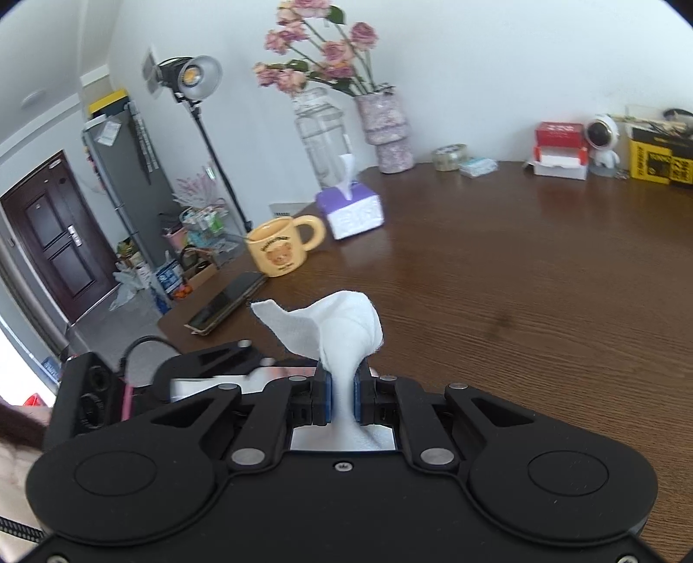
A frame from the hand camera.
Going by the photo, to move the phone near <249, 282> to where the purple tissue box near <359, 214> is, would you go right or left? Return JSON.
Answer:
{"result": "right"}
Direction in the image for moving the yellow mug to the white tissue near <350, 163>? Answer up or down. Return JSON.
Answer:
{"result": "up"}
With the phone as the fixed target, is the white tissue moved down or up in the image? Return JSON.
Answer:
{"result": "down"}
